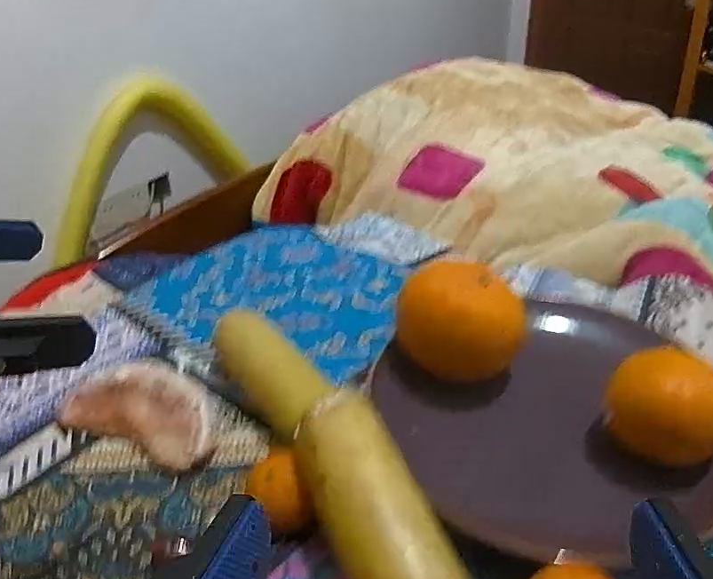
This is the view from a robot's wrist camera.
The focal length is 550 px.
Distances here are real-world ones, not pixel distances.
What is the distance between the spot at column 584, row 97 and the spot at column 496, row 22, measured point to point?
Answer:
183.5 centimeters
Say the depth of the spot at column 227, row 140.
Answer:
It's about 146.7 centimeters away.
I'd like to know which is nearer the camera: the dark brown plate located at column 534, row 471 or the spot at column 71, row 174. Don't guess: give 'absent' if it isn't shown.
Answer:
It's the dark brown plate located at column 534, row 471.
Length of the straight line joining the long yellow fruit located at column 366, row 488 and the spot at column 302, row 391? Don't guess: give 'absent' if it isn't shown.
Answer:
Close to 7.6 centimeters.
